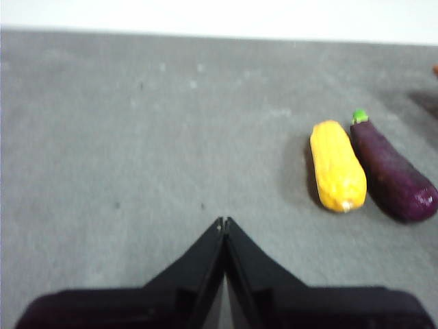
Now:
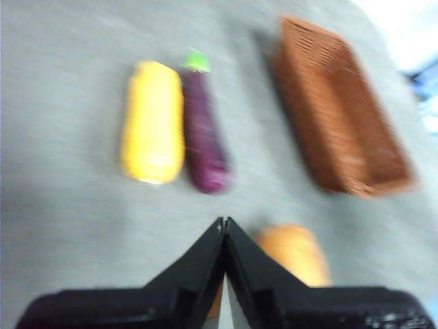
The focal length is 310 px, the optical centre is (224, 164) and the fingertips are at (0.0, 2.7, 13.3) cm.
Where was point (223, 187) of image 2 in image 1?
[428, 207]
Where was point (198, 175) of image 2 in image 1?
[395, 201]
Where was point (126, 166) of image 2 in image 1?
[321, 196]
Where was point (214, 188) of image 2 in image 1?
[418, 210]
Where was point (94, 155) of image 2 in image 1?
[290, 196]
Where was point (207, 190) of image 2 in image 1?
[409, 218]
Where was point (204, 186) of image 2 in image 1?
[406, 209]
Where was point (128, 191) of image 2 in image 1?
[327, 223]
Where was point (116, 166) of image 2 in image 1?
[311, 204]
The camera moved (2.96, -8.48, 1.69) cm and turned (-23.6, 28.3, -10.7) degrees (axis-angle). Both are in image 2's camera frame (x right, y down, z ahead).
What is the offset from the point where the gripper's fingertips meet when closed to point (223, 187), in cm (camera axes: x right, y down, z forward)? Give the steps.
Match in image 1: (428, 207)
Lens distortion: small
Without the rotation = (428, 207) rotated by (23.6, -28.3, 10.7) degrees = (253, 97)
Parallax in y = 97 - 187 = -90 px
Pixels from centre = 97 - 164 = -67 px
Depth = (focal length · move down - pixels from centre · move ahead) / parallax = (310 · (-8.48) - (-67) · 1.69) / (-90) = (-2628.8 - (-113.23)) / (-90) = -2515.57 / (-90) = 28.0 cm
Right of the camera = (x - centre x) · depth / focal length = (223 - 224) · 28.0 / 310 = -0.1 cm
Down from the camera = (y - centre y) · depth / focal length = (187 - 164) · 28.0 / 310 = 2.1 cm
From the fingertips = (right, down, depth) - fingertips = (-0.1, 2.1, 28.0) - (0.0, 2.7, 13.3) = (-0.1, -0.6, 14.7) cm
Between the fingers? no
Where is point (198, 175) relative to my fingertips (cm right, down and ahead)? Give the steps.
Match in image 1: (395, 201)
Lens distortion: small
Without the rotation = (395, 201) rotated by (23.6, -28.3, 10.7) degrees = (231, 87)
Parallax in y = 87 - 175 = -88 px
Pixels from centre = 87 - 164 = -77 px
Depth = (focal length · move down - pixels from centre · move ahead) / parallax = (310 · (-8.48) - (-77) · 1.69) / (-88) = (-2628.8 - (-130.13)) / (-88) = -2498.67 / (-88) = 28.4 cm
Right of the camera = (x - centre x) · depth / focal length = (198 - 224) · 28.4 / 310 = -2.4 cm
Down from the camera = (y - centre y) · depth / focal length = (175 - 164) · 28.4 / 310 = 1.0 cm
From the fingertips = (right, down, depth) - fingertips = (-2.4, 1.0, 28.4) - (0.0, 2.7, 13.3) = (-2.4, -1.7, 15.1) cm
Between the fingers? no
